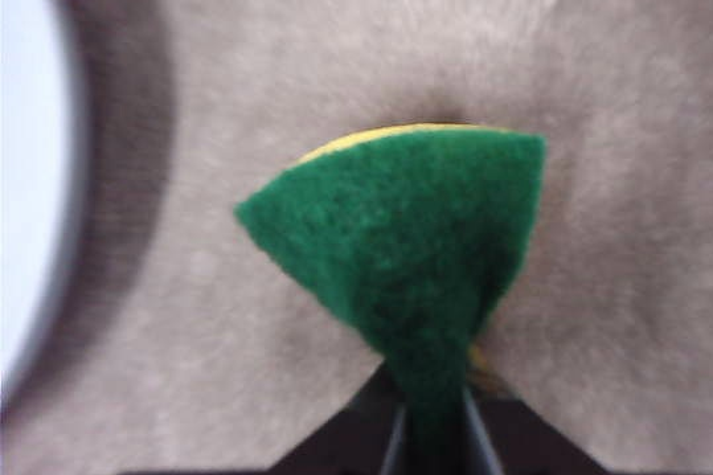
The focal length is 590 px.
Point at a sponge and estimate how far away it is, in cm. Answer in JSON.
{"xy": [401, 224], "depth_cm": 10.0}
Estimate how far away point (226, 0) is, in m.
0.155
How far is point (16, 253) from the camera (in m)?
0.149
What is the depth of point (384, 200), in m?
0.101
